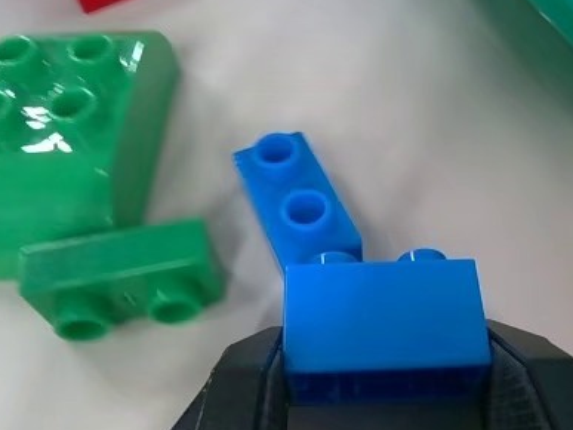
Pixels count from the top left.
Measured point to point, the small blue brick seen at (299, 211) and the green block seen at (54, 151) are 0.047 metres apart.
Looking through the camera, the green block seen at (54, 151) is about 0.108 metres away.
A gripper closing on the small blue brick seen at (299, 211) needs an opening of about 0.015 metres.
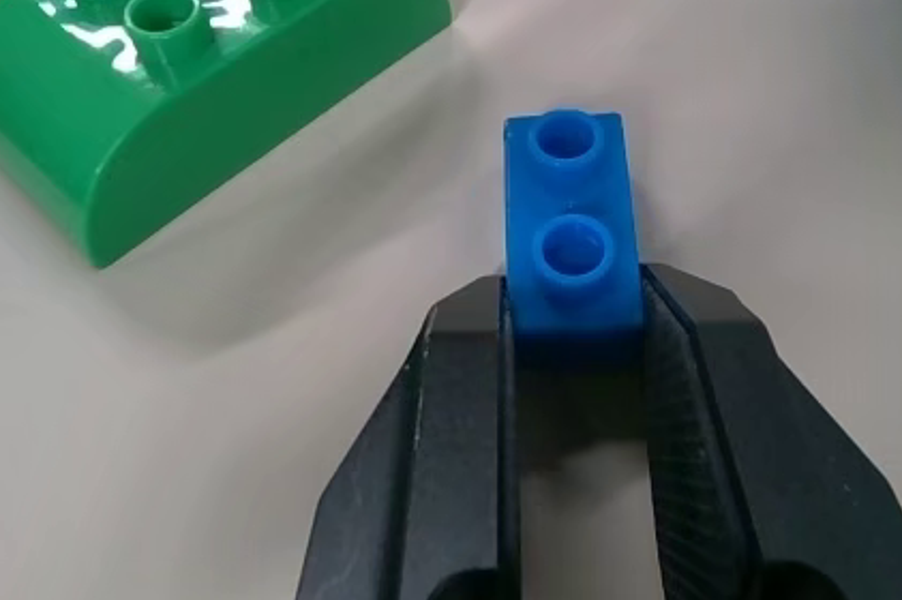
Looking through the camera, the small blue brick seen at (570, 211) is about 0.096 metres away.
